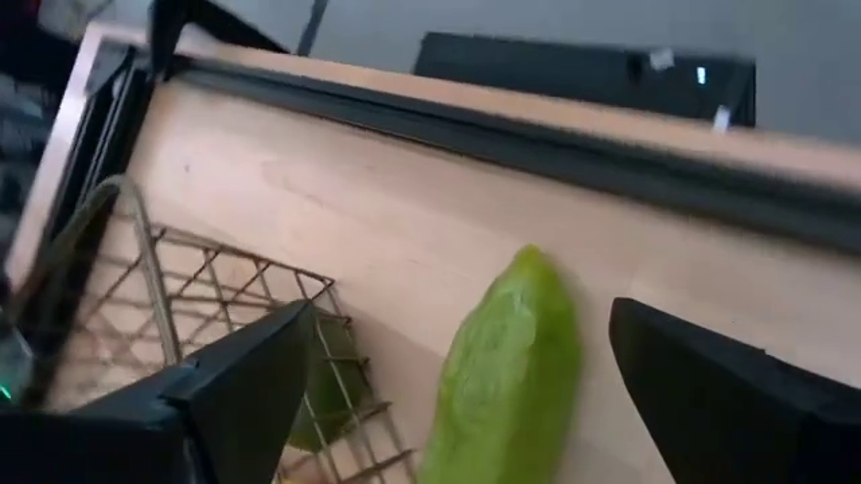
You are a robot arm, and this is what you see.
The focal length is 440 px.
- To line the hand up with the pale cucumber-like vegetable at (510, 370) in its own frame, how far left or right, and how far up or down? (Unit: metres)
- 0.019 metres right / 0.046 metres down
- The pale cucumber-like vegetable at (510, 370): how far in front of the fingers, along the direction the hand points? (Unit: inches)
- Approximately 1.6 inches
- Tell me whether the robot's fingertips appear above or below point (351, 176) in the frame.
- Below
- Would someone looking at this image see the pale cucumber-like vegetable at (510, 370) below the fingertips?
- Yes
